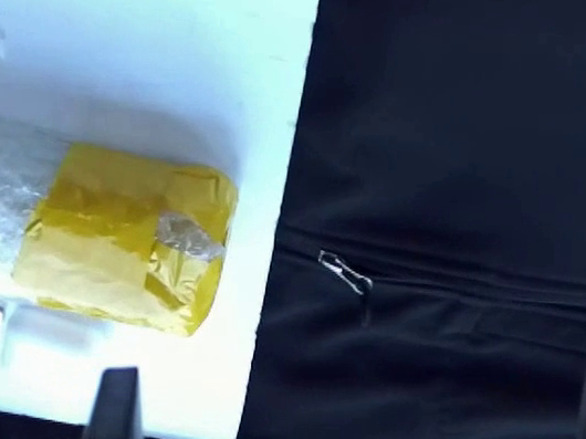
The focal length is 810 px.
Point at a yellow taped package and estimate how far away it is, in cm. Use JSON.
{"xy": [118, 261], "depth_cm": 31.0}
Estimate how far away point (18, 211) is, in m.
0.315
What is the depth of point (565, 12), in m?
0.309
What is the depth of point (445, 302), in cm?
39.3
